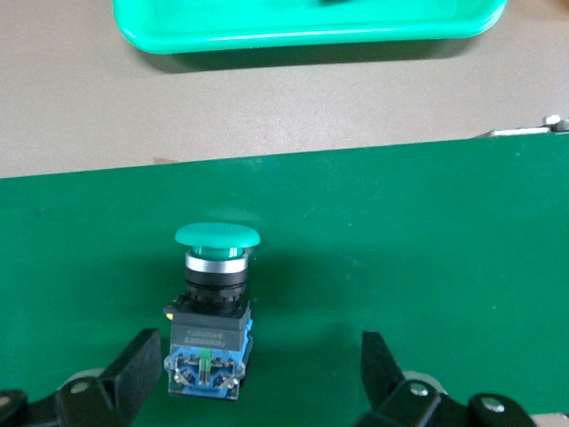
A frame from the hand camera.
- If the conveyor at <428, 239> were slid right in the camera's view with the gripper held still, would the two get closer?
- No
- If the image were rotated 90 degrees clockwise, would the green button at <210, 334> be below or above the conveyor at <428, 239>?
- Above
